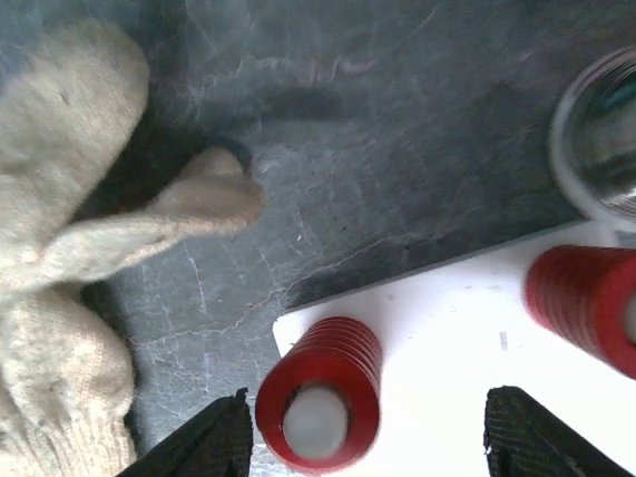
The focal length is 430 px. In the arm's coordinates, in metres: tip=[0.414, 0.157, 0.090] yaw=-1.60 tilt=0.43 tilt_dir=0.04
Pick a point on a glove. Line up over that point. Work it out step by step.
Glove: pixel (72, 108)
Spot straight below the gripper: (357, 414)
Offset right in the picture ≈ -0.082 m
Offset up in the picture ≈ 0.078 m
Picture right, in the arm's axes = (cos(yaw), sin(yaw)) = (cos(-1.60), sin(-1.60)) = (-0.029, -1.000)
Picture up, in the arm's axes = (-sin(yaw), cos(yaw)) = (1.000, -0.029)
Move = offset right × picture right + offset up × picture up = -0.082 × (-0.029, -1.000) + 0.078 × (1.000, -0.029) = (0.080, 0.080) m
Target = tip + move = (0.414, 0.157) + (0.080, 0.080) = (0.494, 0.237) m
Distance to move = √(0.080² + 0.080²) = 0.113 m
Lined up to begin with (within 0.02 m)? 0.113 ≥ 0.02, so no
